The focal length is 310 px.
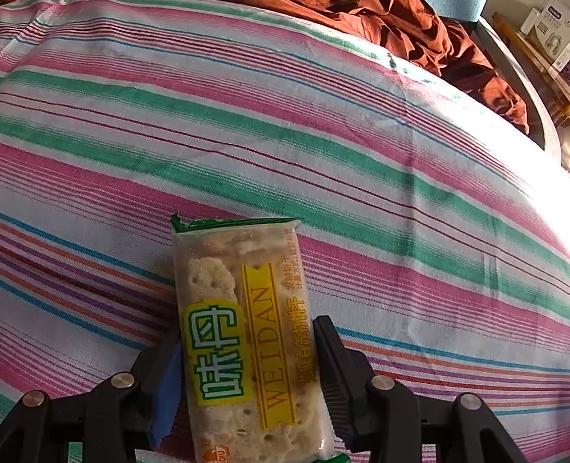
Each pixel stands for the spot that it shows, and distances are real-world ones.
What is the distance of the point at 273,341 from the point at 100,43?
0.23 metres

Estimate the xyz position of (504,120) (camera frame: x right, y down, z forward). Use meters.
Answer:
(0.254, -0.126, 0.272)

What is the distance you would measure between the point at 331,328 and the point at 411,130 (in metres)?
0.16

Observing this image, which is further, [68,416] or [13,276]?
[13,276]

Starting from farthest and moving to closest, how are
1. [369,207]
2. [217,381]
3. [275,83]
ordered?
[275,83] → [369,207] → [217,381]

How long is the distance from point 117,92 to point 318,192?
0.443 feet

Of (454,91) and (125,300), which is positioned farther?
(454,91)

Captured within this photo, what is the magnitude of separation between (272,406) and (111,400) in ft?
0.17

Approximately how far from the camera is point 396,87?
224mm

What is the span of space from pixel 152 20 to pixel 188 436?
28.4 centimetres

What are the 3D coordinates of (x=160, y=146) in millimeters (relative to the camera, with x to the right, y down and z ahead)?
(-64, -45, 147)

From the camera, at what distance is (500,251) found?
0.590 feet

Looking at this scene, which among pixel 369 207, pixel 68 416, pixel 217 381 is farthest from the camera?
pixel 369 207

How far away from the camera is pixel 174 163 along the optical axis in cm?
14.4

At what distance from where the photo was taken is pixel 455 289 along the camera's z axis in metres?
0.16

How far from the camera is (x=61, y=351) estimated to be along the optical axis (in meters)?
0.10

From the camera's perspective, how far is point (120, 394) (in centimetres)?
6.4

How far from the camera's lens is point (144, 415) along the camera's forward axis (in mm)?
63

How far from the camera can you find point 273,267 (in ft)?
0.37

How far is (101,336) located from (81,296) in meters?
0.02

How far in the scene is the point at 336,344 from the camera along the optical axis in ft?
0.32

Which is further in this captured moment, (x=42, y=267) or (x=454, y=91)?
(x=454, y=91)

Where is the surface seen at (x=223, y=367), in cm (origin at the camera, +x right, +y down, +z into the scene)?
(-2.0, 4.6, 9.5)
